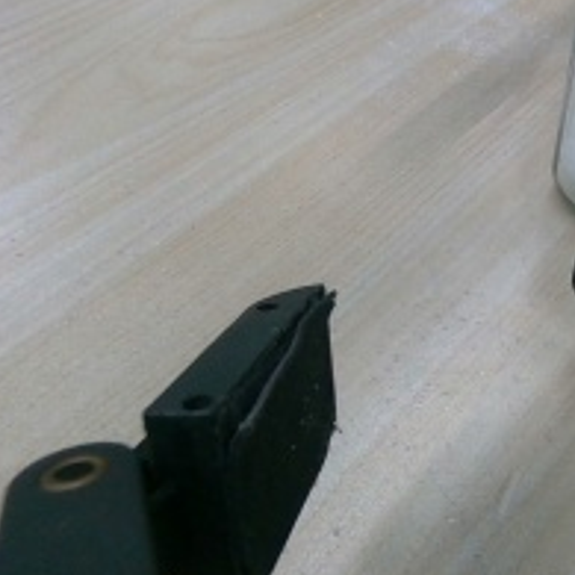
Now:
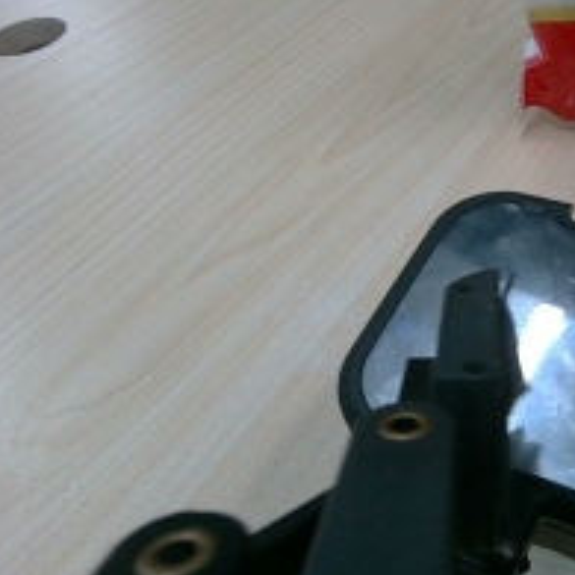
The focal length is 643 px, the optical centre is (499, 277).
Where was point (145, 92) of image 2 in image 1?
out of view
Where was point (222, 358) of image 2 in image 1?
[366, 26]
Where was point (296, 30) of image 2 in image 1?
out of view
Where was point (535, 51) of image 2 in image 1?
out of view
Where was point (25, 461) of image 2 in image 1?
[163, 70]
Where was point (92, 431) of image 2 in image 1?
[232, 59]
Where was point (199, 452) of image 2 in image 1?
[340, 92]
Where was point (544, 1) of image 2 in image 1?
out of view
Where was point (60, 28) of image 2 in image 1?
out of view
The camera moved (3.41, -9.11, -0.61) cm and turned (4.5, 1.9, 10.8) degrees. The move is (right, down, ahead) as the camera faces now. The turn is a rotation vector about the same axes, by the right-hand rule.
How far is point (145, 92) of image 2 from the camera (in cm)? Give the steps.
Same point in image 1: out of view, so can't triangulate
Depth by eye ≈ 36.0 cm
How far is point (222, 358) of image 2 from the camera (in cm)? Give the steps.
Same point in image 1: (366, 26)
Lens distortion: small
Without the rotation = (366, 26) rotated by (-4.5, -1.9, -10.8) degrees = (308, 111)
Disparity in y = 111 - 358 = -247 px
Pixels from centre = 111 - 277 = -166 px
Depth = (focal length × move down - pixels from centre × move ahead) / disparity = (643 × (-9.11) - (-166) × (-0.61)) / (-247) = (-5857.73 - 101.26) / (-247) = -5958.99 / (-247) = 24.1 cm
